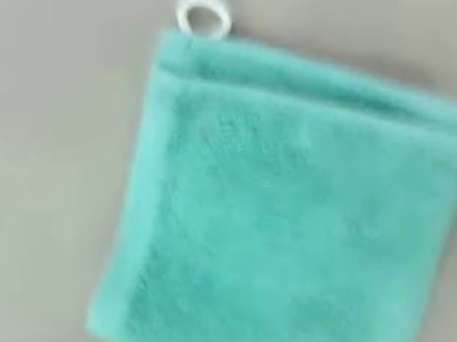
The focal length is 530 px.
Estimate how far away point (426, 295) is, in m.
0.244
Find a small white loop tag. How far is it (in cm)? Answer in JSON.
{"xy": [195, 0], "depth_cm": 26.2}
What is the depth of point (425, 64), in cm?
23.3
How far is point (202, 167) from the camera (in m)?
0.268
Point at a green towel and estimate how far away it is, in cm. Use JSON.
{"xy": [297, 189], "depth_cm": 25.1}
